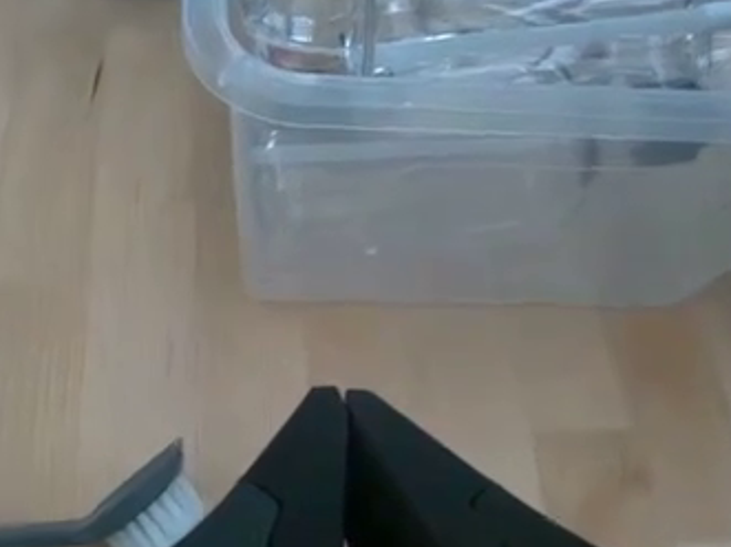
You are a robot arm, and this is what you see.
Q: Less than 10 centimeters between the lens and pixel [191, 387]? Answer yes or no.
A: No.
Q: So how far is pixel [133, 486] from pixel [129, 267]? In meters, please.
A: 0.110 meters.
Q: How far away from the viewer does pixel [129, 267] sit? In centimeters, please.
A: 31.1 centimeters.
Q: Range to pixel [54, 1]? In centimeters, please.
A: 38.9 centimeters.
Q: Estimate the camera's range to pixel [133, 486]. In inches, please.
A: 9.3 inches.
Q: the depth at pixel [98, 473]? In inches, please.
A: 10.3 inches.
